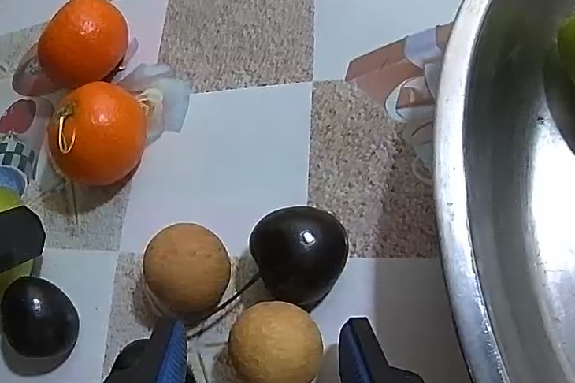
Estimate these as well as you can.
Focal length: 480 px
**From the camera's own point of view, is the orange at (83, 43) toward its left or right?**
left

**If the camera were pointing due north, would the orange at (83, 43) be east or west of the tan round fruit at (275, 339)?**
west

